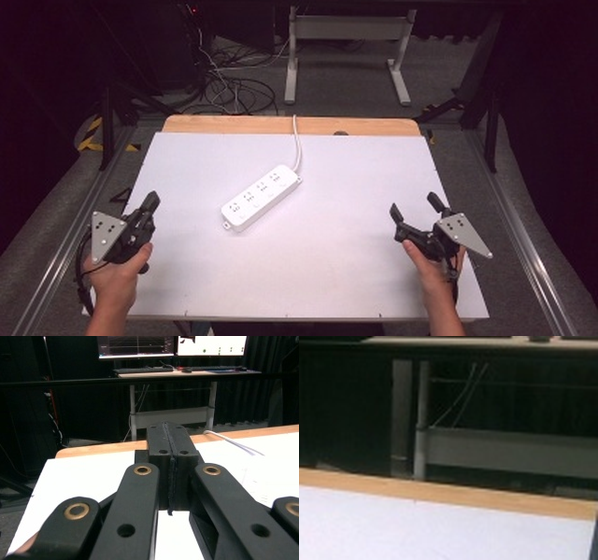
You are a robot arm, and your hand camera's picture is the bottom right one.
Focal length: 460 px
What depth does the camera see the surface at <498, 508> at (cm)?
45.1 cm, roughly.
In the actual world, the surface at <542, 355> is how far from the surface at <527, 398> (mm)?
Around 1147 mm.
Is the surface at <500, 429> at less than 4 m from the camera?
Yes.
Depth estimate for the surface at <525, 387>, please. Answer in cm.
About 225.9 cm.
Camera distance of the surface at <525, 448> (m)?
About 1.931 m.
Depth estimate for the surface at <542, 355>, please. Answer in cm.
Somewhere near 113.1 cm.
